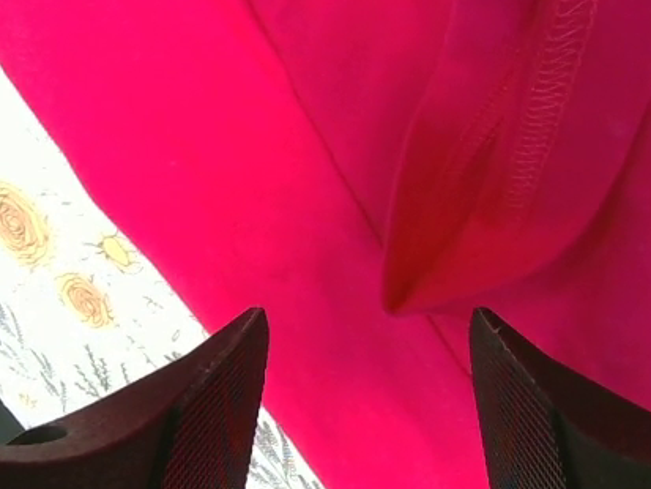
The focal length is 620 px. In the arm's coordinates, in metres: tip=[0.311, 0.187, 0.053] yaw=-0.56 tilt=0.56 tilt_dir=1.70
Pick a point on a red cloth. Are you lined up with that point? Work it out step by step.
Red cloth: pixel (423, 89)
Going straight down, the gripper lands at: (373, 312)
Error right in the picture ≈ 0.004 m
Error up in the picture ≈ 0.051 m
Picture right, in the arm's axes = (cos(yaw), sin(yaw)) = (cos(-0.56), sin(-0.56)) = (0.847, -0.531)
Picture up, in the arm's axes = (-sin(yaw), cos(yaw)) = (0.531, 0.847)
Move = error right * picture right + error up * picture up = 0.004 * (0.847, -0.531) + 0.051 * (0.531, 0.847) = (0.030, 0.041) m
Goal = tip + move = (0.311, 0.187) + (0.030, 0.041) = (0.341, 0.228) m
Length of the move = sqrt(0.030^2 + 0.041^2) = 0.051 m
Lined up (within 0.02 m)? 0.051 >= 0.02, so no
